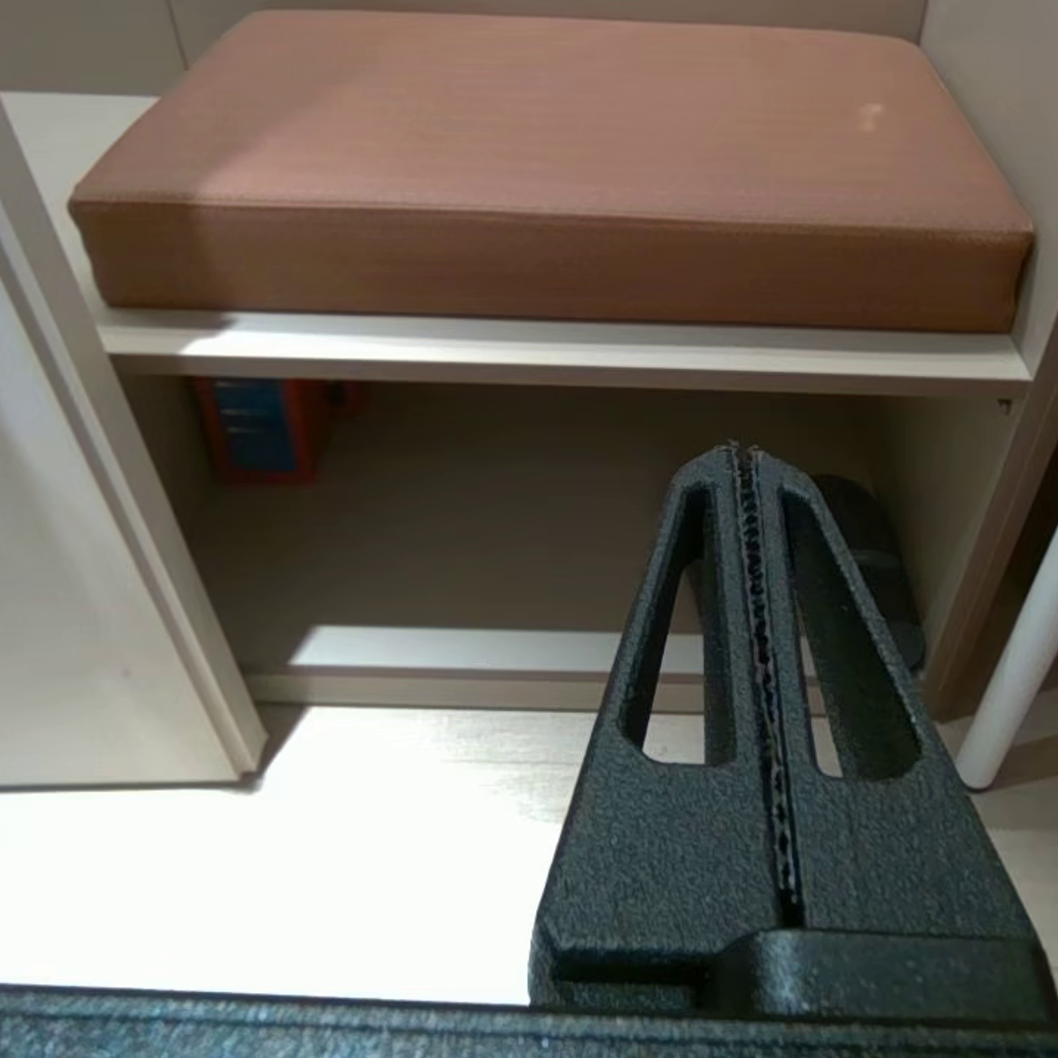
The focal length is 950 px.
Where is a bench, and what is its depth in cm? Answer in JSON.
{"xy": [556, 178], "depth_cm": 69.8}
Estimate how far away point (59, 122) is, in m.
0.984
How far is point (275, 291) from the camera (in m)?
0.710
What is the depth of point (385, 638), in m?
0.978
